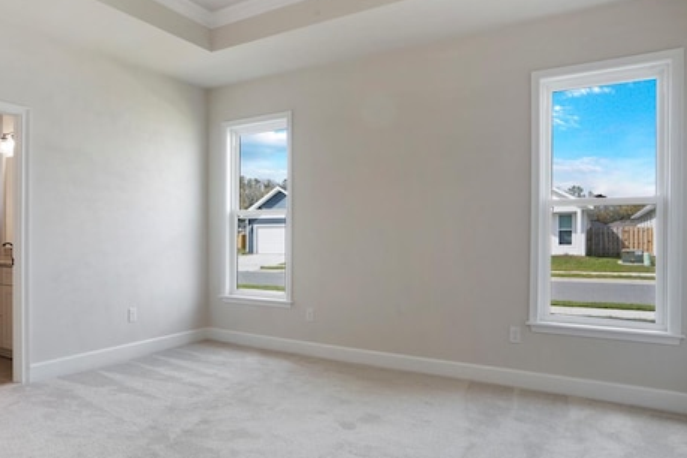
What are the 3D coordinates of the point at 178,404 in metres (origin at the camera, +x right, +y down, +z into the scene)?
(-1.12, 1.19, 3.37)

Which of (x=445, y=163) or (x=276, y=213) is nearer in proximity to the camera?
(x=445, y=163)

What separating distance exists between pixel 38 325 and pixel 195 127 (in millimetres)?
2523

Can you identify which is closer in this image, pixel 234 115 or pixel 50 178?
pixel 50 178

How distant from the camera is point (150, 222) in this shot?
15.9ft

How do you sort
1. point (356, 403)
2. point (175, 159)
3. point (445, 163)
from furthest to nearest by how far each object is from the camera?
point (175, 159) → point (445, 163) → point (356, 403)

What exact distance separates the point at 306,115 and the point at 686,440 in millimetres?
3743

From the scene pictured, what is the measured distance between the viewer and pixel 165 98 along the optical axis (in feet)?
16.3

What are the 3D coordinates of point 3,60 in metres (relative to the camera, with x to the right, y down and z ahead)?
(-2.58, -1.28, 3.59)

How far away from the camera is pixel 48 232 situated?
393 cm

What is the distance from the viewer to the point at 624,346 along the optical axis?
361 cm

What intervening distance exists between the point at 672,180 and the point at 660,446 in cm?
168

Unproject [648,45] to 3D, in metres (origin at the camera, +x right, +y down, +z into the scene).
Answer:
(2.06, -1.25, 3.53)

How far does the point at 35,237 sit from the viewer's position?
3.83m

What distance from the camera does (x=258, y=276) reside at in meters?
5.37

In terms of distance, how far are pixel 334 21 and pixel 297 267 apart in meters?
2.32

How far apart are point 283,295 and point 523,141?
2.71m

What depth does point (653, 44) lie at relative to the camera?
138 inches

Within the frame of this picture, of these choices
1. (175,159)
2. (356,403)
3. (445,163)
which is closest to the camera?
(356,403)

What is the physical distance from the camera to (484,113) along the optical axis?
4.05 m

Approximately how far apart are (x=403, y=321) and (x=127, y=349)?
254 centimetres

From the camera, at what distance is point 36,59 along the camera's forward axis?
12.5ft

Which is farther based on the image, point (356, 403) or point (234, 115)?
point (234, 115)
